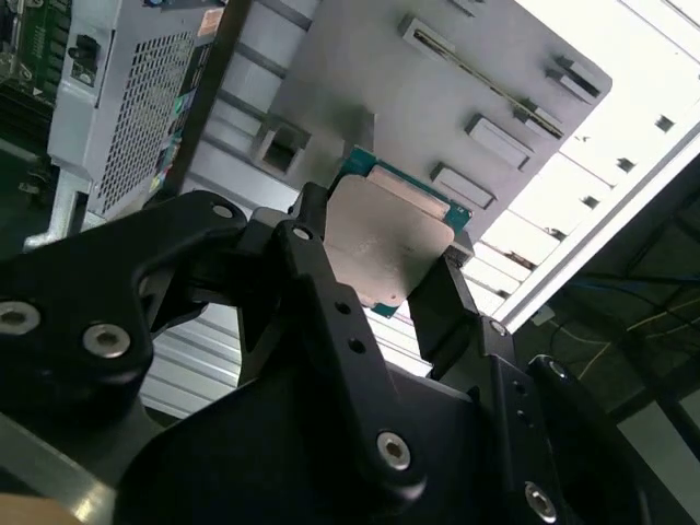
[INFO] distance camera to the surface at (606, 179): 37.3 centimetres
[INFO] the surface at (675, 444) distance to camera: 154.9 centimetres
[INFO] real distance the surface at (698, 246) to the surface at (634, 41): 126.7 centimetres
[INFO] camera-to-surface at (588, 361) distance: 158.4 centimetres
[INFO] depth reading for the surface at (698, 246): 126.8 centimetres
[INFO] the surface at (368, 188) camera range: 13.3 centimetres
